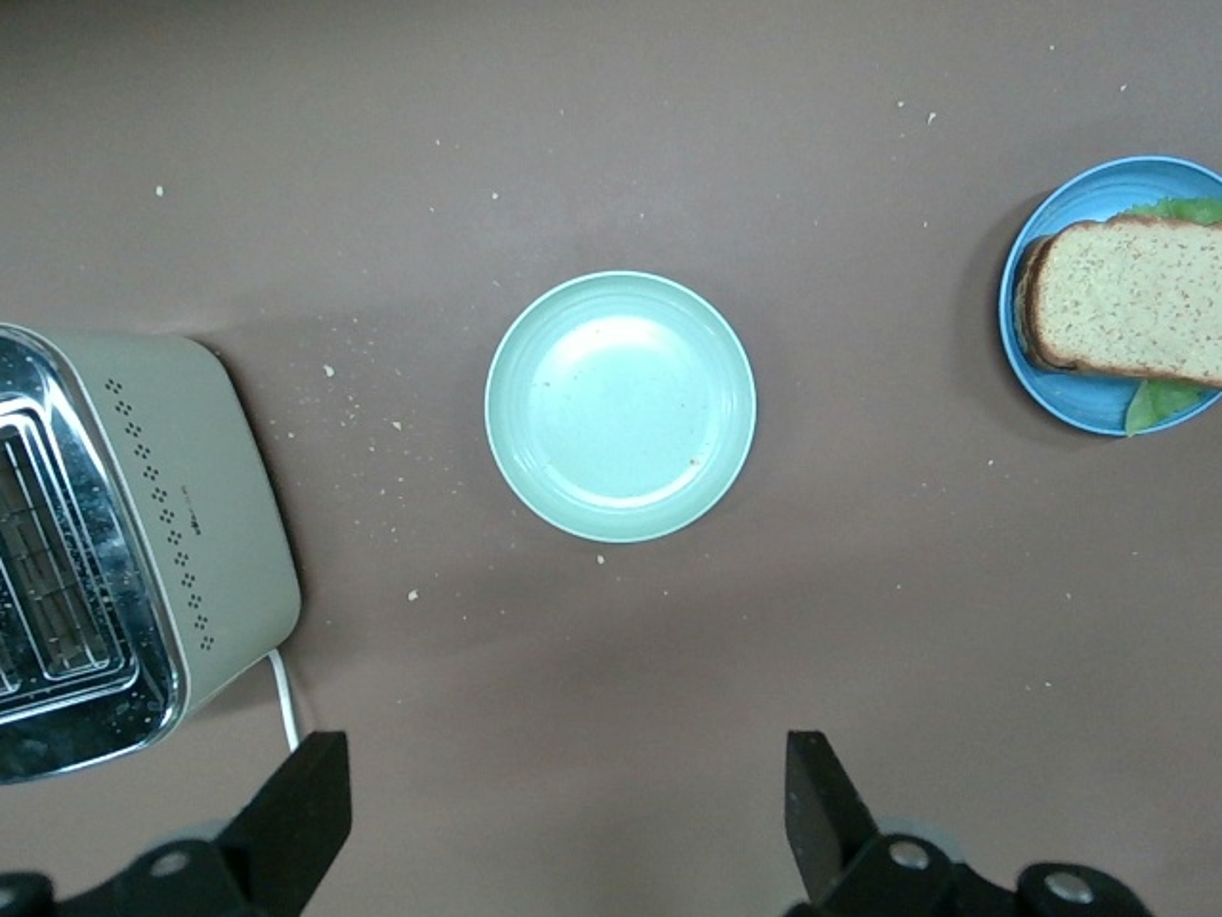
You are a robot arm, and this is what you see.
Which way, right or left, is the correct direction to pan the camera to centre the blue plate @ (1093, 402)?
right
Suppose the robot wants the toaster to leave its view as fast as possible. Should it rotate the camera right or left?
right
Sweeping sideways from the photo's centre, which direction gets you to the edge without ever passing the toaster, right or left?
right
